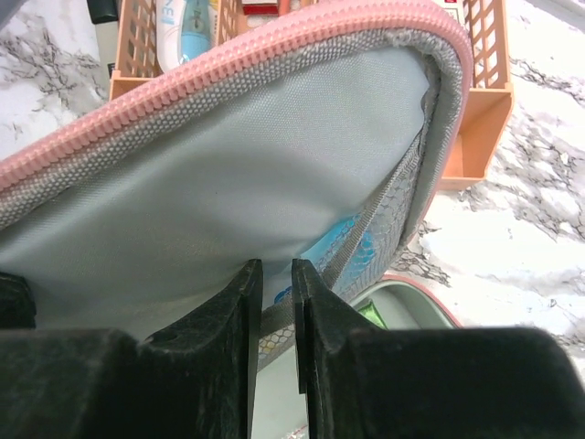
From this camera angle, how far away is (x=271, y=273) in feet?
0.474

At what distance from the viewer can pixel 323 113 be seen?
0.283 ft

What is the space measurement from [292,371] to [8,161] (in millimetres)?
316

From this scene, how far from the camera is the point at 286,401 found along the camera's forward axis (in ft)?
1.091

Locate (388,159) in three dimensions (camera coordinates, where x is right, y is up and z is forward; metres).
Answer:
(0.030, 0.020, 0.115)

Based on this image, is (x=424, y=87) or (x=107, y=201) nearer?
(x=107, y=201)

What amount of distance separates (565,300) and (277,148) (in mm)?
391

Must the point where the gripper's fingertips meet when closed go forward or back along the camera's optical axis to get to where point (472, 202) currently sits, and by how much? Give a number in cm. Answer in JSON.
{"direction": "forward", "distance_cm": 21.6}

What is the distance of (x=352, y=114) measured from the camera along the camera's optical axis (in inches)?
3.58

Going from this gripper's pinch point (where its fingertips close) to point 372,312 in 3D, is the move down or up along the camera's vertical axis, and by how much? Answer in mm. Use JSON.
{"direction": "down", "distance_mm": 63}

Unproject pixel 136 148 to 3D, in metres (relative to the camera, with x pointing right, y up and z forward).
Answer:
(-0.030, 0.014, 0.067)

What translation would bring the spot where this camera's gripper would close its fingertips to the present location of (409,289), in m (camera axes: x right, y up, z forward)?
(0.099, -0.037, 0.140)

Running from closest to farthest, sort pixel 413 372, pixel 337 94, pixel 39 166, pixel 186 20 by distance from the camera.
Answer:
pixel 413 372 < pixel 39 166 < pixel 337 94 < pixel 186 20

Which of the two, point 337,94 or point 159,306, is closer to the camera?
point 337,94

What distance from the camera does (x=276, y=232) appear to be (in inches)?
4.70

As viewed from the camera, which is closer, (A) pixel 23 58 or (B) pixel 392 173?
(B) pixel 392 173

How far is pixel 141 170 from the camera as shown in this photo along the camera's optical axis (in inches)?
2.81

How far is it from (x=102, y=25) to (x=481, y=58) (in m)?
0.358

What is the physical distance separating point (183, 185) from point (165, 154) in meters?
0.010

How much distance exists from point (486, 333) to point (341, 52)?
60 mm

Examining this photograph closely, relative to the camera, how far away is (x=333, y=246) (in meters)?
0.144

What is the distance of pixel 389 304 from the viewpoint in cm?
34.6

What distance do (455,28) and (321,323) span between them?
0.239ft

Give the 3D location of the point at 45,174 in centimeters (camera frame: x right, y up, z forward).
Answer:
(-4.4, 0.8, 6.3)

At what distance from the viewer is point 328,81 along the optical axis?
0.259ft

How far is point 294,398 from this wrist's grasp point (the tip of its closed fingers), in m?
0.233

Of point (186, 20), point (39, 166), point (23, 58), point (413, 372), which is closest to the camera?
point (413, 372)
